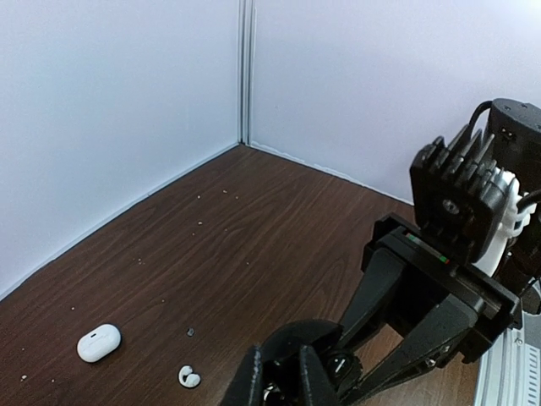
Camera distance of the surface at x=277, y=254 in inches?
18.8 inches
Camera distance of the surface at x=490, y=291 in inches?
4.6 inches
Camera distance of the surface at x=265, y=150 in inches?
30.8 inches
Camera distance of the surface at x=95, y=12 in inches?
13.5 inches
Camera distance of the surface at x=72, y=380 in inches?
10.3 inches
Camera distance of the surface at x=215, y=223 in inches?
20.9 inches
